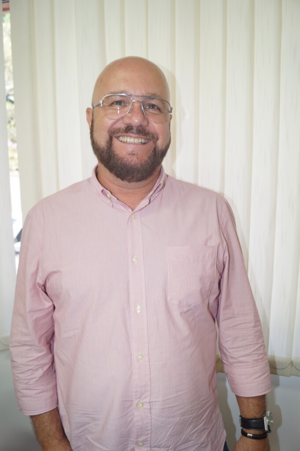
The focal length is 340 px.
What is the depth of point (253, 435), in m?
0.74
